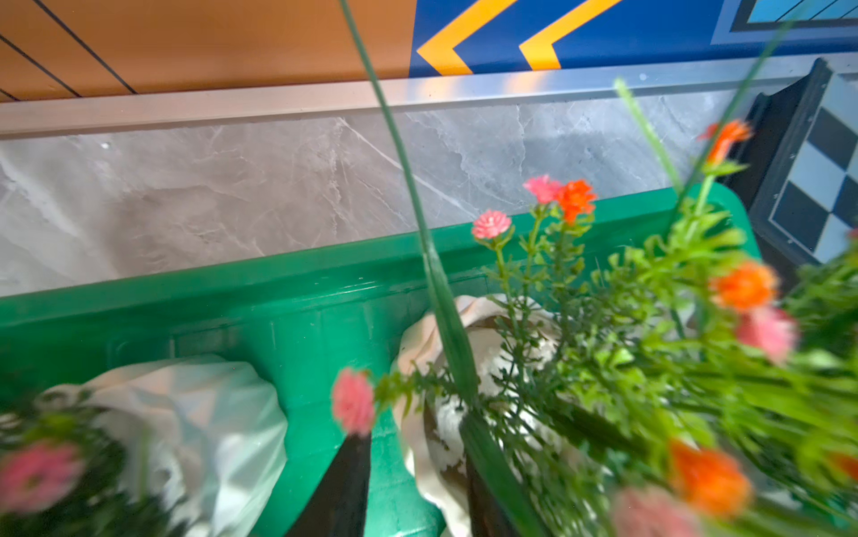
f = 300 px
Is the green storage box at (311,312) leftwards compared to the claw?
yes

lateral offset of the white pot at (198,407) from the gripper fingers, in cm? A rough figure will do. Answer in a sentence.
Compared with the fingertips, the white pot at (198,407) sits off to the side by 8 centimetres left.

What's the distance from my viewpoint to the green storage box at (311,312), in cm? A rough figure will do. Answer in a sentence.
The camera's distance to the green storage box at (311,312) comes out to 18 centimetres.

